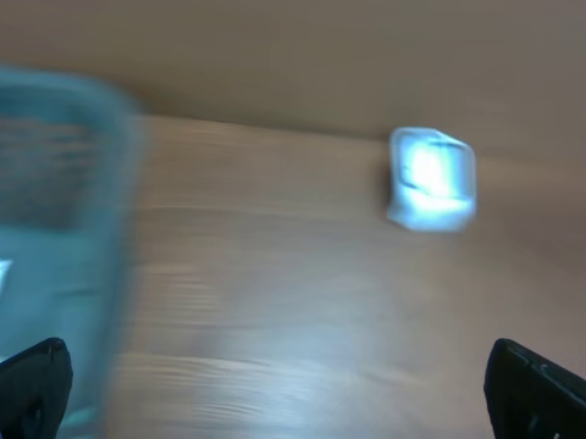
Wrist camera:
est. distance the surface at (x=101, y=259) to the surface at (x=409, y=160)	0.442 metres.
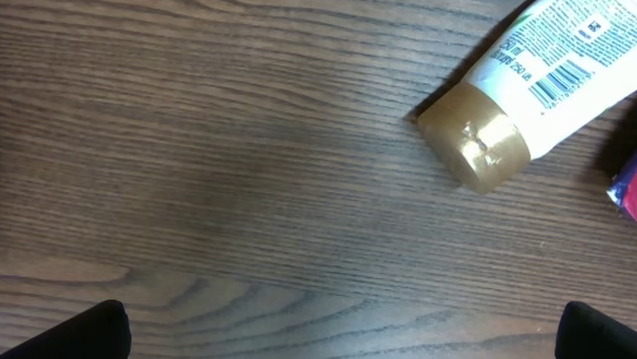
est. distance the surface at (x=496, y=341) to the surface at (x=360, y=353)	0.078 metres.
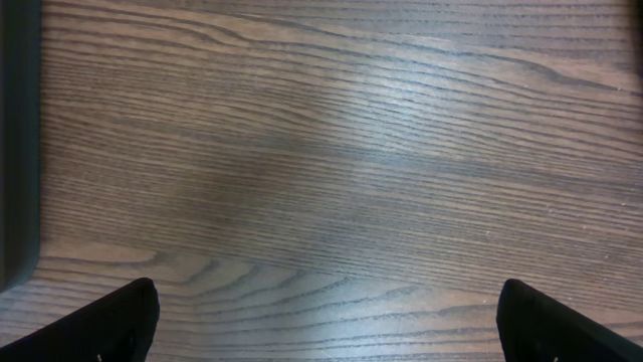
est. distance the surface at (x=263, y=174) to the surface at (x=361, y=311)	0.121 metres.
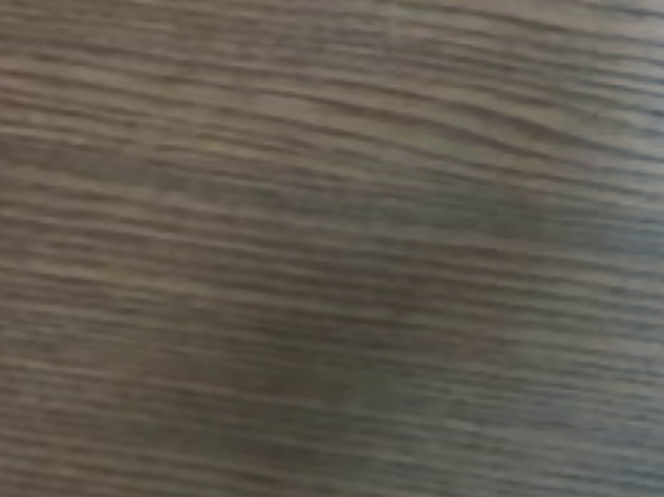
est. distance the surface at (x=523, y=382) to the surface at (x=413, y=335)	0.026 metres.
